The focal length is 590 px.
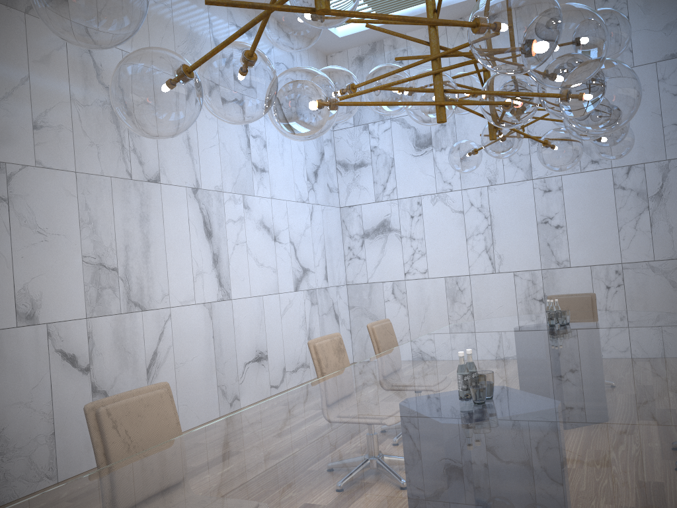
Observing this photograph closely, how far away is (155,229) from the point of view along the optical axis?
5783 mm

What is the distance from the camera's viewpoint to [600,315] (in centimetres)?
546

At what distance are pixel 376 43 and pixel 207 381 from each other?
582 cm

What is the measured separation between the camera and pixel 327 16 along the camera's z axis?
2.18m

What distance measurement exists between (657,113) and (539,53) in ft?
22.1

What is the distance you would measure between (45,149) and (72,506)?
3.81 metres

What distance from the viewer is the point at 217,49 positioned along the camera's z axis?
1727 mm

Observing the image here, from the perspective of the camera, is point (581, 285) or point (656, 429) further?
point (581, 285)

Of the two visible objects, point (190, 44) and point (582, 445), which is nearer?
point (582, 445)

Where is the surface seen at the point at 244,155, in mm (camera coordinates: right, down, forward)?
(-1163, -1220, 7236)

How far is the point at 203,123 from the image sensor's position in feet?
21.6

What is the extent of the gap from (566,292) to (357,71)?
4626 mm

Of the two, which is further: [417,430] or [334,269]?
[334,269]

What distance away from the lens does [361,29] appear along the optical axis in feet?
28.6

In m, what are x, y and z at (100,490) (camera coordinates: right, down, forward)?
(-0.74, 0.73, 1.82)

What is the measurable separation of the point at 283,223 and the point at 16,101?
12.6 feet

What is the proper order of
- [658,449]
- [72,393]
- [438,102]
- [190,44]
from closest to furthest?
[658,449] → [438,102] → [72,393] → [190,44]

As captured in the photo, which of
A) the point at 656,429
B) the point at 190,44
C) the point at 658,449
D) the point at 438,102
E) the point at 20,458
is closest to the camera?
the point at 658,449

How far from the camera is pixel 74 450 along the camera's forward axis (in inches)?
187

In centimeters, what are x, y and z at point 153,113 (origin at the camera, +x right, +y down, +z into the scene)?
(-55, -42, 175)

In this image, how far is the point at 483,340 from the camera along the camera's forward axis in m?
4.49

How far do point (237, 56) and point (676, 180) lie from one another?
7056 millimetres

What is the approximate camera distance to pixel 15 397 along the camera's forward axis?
435 cm
